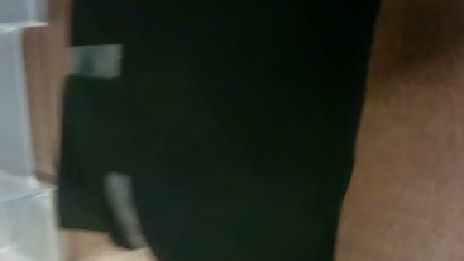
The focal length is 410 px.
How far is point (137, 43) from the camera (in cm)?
15.4
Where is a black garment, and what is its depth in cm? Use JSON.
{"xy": [224, 122], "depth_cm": 14.3}
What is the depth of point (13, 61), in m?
0.28
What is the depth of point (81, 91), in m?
0.18
